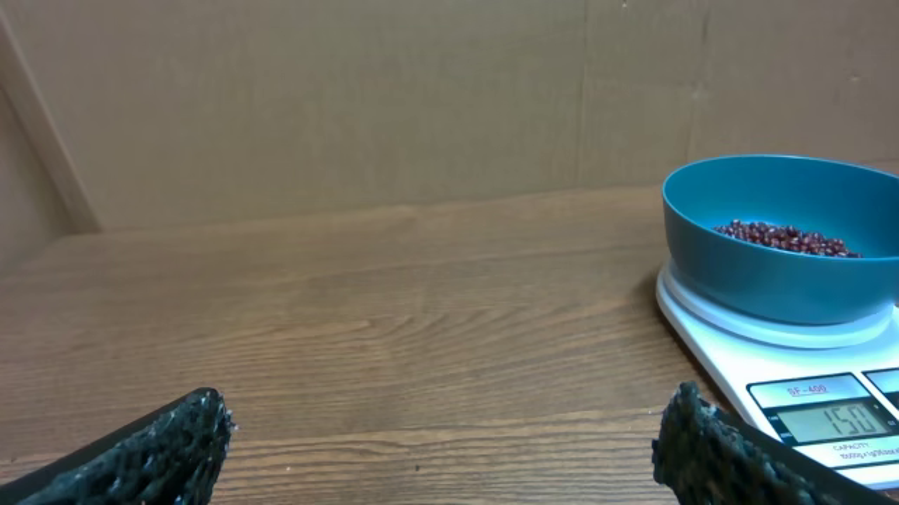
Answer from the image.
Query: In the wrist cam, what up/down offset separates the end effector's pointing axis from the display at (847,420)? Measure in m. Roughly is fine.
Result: down by 0.12 meters
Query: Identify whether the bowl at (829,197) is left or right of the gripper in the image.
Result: right
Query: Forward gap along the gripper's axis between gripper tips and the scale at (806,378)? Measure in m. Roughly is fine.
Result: approx. 0.14 meters
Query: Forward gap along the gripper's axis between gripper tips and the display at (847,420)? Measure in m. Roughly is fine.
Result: approx. 0.12 meters
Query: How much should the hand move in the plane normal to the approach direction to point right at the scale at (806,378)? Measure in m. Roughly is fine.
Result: right by 0.22 meters; down by 0.12 meters
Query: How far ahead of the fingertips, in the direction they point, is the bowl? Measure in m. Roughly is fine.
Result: approx. 0.27 meters
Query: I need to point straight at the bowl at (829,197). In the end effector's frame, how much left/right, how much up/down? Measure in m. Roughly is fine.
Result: right by 0.30 meters; down by 0.04 meters
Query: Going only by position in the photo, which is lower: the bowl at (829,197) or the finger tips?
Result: the finger tips
